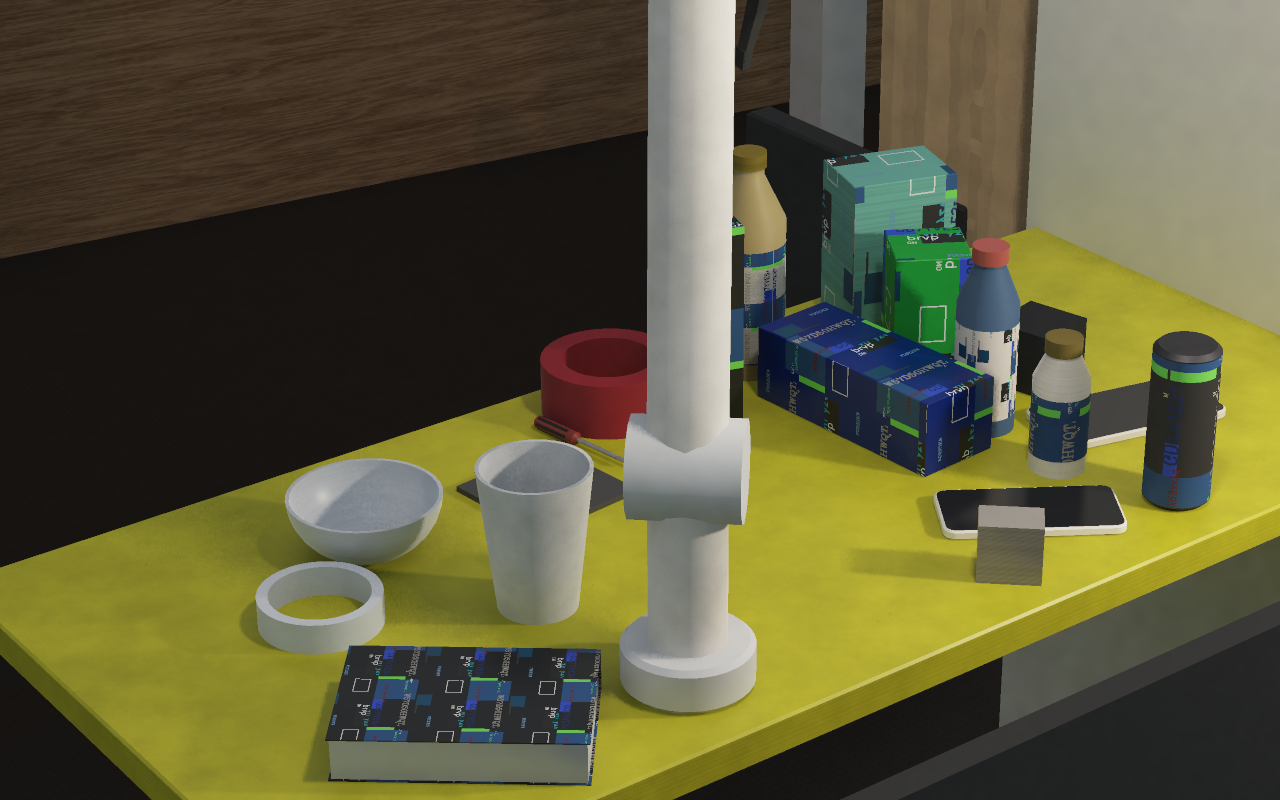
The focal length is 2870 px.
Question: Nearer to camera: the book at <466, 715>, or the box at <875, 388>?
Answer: The book

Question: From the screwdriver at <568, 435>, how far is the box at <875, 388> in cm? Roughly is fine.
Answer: 25 centimetres

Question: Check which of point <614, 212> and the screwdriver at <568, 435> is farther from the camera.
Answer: Point <614, 212>

